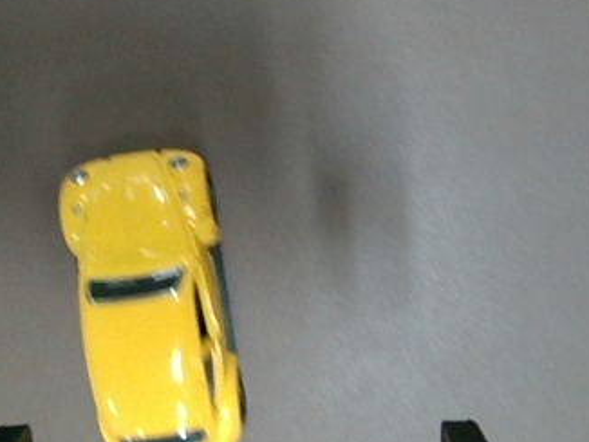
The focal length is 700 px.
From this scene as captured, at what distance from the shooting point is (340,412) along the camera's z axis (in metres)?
0.241

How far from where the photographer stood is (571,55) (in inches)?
8.70

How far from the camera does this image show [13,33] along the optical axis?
0.220 metres

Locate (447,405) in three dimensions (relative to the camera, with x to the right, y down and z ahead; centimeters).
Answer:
(5.2, 6.2, 24.1)

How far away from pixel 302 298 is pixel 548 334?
8.3 centimetres

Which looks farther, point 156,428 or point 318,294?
point 318,294

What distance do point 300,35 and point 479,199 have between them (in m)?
0.079

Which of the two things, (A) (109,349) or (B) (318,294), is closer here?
(A) (109,349)

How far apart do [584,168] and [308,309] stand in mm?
101

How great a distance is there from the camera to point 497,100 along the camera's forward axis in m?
0.224

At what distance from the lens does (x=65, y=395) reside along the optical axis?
24.0cm

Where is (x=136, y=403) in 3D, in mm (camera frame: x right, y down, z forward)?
(-45, 51, 200)

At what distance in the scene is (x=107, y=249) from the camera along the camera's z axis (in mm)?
198

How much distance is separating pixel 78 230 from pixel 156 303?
0.107 ft

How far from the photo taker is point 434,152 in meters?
0.227

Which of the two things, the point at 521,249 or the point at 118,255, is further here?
the point at 521,249

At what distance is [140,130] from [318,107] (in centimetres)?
5.8

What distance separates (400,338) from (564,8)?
0.120 metres

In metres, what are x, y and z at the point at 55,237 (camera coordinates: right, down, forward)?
(-0.079, 0.005, 0.231)

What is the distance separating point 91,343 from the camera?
199 millimetres

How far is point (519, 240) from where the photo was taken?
232mm
